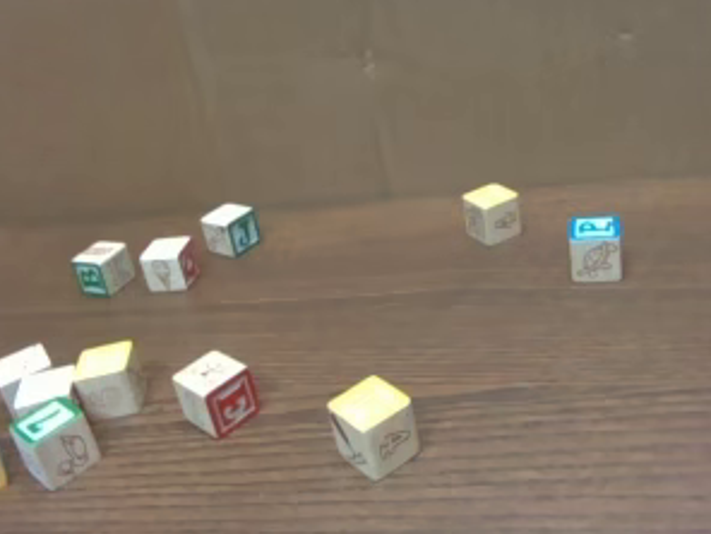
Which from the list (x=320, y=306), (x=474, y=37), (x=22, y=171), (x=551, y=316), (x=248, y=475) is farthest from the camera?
(x=22, y=171)

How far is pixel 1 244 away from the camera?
0.73 metres

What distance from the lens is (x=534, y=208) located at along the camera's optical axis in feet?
1.92

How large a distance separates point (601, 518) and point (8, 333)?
432 millimetres

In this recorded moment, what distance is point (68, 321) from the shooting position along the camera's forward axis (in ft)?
1.85

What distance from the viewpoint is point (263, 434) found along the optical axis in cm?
41.0

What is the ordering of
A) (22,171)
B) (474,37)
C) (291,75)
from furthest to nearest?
(22,171)
(291,75)
(474,37)

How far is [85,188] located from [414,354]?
0.43 metres

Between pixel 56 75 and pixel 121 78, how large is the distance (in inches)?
2.59

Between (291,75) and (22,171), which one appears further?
(22,171)

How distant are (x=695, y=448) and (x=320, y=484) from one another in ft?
0.55

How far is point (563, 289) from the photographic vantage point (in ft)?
1.55

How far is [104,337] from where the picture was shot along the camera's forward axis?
20.94 inches

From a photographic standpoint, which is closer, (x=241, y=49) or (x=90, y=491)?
(x=90, y=491)

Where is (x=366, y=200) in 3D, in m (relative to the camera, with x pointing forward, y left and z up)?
(0.658, -0.010, 0.056)

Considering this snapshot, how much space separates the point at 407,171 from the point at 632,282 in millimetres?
226

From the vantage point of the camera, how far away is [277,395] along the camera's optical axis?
435 mm

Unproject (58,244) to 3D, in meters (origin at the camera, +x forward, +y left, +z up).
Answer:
(0.704, 0.266, 0.021)

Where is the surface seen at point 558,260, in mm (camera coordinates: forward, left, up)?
(508, -133, 4)

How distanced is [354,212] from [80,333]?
230 millimetres

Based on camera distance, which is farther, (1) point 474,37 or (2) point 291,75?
(2) point 291,75

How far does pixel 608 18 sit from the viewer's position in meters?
0.54

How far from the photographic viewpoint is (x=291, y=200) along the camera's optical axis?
678 millimetres
